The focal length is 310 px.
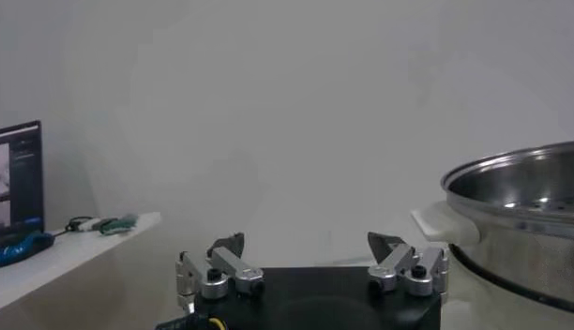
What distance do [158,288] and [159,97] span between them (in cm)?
47.1

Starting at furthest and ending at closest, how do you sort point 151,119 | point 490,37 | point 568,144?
point 151,119
point 490,37
point 568,144

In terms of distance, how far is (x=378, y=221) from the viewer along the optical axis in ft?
2.21

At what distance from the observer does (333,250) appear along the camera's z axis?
696 mm

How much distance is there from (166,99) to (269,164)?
27.8cm

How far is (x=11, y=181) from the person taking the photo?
0.67 meters

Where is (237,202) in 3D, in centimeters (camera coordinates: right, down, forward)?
(-11.3, 8.5, 71.3)

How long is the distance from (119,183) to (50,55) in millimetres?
339

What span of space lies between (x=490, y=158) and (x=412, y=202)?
0.859 feet

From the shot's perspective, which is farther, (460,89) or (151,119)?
(151,119)

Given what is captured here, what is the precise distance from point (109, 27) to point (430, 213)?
0.76m

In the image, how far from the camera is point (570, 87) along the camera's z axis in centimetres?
57.7

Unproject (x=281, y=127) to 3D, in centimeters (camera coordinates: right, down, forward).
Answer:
(-1.1, -8.2, 67.3)

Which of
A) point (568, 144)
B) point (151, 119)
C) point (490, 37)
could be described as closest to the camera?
point (568, 144)

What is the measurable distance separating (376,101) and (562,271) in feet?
1.54

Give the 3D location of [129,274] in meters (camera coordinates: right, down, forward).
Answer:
(-0.400, 0.278, 0.783)

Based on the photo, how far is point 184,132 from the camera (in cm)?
70.7

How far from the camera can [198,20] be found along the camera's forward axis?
665mm

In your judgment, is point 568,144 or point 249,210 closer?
point 568,144

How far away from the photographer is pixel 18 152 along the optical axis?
0.67 metres

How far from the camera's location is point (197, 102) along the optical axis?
0.69m

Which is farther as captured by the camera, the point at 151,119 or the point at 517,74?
the point at 151,119

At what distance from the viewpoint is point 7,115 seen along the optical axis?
2.517 ft
